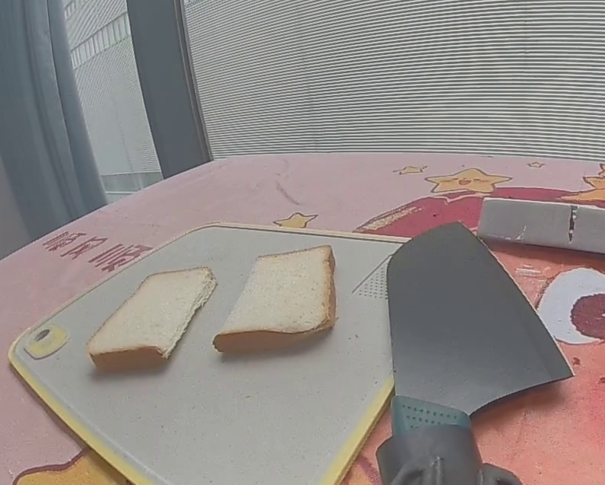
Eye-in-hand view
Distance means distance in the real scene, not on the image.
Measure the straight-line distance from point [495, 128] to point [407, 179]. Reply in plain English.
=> Best guess: 49.6 centimetres.
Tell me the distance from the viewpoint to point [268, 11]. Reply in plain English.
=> Depth: 105.3 centimetres.
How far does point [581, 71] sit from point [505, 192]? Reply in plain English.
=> Around 52.5 centimetres, point to point.
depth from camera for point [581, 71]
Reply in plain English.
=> The depth is 60.2 centimetres.
